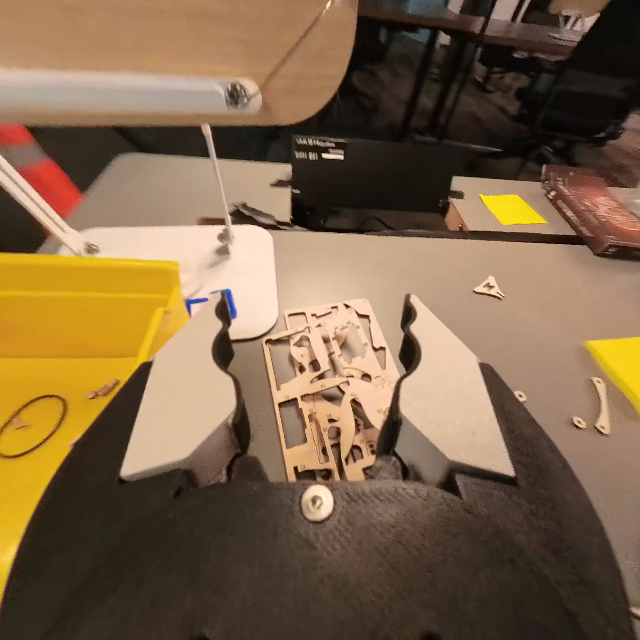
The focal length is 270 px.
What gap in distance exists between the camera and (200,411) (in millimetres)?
71

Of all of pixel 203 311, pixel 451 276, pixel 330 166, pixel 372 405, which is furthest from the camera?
pixel 330 166

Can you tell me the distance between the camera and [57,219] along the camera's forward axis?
0.780ft

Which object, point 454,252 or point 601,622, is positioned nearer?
point 601,622

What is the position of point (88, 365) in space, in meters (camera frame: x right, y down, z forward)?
(-0.191, 0.038, 0.222)

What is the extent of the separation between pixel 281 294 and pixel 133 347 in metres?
0.14

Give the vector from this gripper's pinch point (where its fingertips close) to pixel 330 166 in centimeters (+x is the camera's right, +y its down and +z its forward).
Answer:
(1.5, -21.6, 25.2)

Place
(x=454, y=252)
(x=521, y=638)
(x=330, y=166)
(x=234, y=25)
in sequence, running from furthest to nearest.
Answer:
(x=330, y=166), (x=454, y=252), (x=234, y=25), (x=521, y=638)

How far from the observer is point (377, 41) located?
207.1 centimetres

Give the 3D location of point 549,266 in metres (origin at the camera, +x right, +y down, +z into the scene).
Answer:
(0.300, -0.070, 0.352)

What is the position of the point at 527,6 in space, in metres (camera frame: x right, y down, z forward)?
(2.288, -3.460, 2.960)

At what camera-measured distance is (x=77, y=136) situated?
181.3cm

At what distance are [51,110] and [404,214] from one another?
0.41m

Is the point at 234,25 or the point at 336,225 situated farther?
the point at 336,225

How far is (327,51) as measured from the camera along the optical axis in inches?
6.53

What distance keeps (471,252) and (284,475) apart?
0.34 meters

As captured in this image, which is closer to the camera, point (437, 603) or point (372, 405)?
point (437, 603)

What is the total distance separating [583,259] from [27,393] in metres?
0.62

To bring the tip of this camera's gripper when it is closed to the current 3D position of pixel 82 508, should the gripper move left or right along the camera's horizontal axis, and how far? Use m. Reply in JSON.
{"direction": "left", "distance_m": 0.047}

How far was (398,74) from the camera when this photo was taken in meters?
3.41

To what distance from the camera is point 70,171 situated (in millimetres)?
1565

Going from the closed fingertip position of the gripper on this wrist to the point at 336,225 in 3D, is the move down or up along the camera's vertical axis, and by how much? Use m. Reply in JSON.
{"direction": "up", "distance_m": 0.133}

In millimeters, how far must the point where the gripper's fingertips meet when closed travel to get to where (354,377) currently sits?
110

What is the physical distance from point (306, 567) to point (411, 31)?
8.877 feet

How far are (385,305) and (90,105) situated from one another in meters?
0.26

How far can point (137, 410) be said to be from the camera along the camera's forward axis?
7.2 centimetres

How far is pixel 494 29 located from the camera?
1.63m
